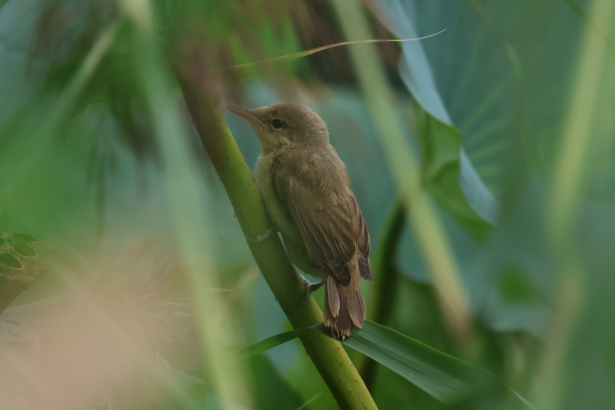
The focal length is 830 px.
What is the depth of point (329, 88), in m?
0.456
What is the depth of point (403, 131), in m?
0.462
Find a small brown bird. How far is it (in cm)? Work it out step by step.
Location: (313, 207)
Opposite edges: (274, 104), (359, 327)
Size in the image = sqrt((359 - 274)**2 + (327 - 104)**2) = 239 px
Physical size ~ 12.3 cm
Distance = focal length * physical size / size in the image = 830 * 12.3 / 239 = 42.7 cm
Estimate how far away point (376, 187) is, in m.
0.454
